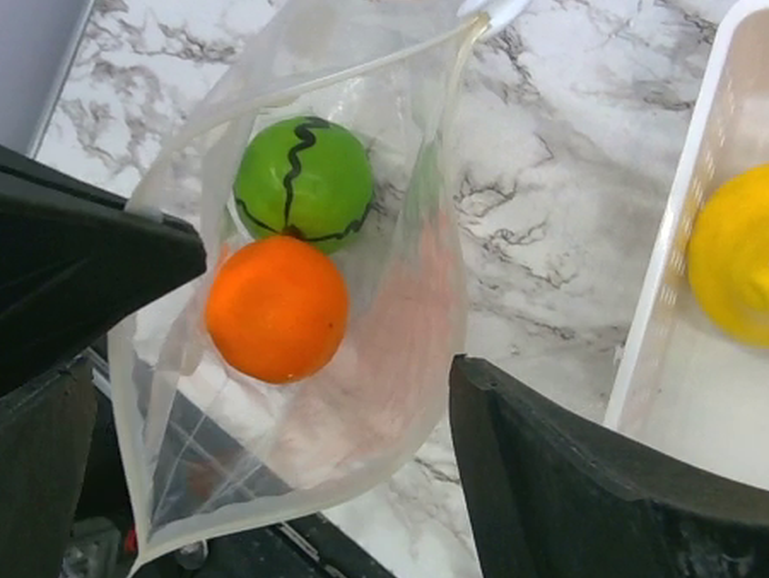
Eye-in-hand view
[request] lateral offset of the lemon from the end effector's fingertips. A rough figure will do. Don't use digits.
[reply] Right seven inches.
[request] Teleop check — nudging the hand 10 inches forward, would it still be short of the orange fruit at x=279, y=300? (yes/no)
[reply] No.
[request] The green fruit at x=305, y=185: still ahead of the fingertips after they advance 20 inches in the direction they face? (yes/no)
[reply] No.
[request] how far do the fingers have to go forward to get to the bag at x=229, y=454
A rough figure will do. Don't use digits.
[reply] Five inches.
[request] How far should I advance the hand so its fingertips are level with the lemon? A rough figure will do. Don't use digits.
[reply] Three inches.
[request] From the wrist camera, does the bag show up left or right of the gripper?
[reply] Left.
